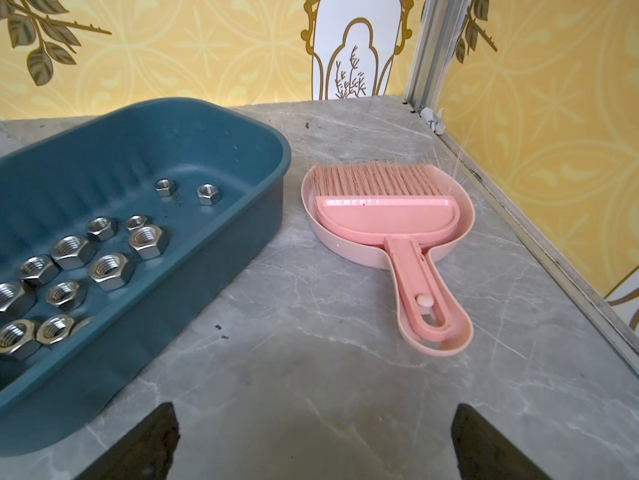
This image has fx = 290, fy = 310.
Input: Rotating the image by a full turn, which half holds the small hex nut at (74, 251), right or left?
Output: left
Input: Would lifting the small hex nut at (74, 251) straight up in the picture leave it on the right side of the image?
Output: no
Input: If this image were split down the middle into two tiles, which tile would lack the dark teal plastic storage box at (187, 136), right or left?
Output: right
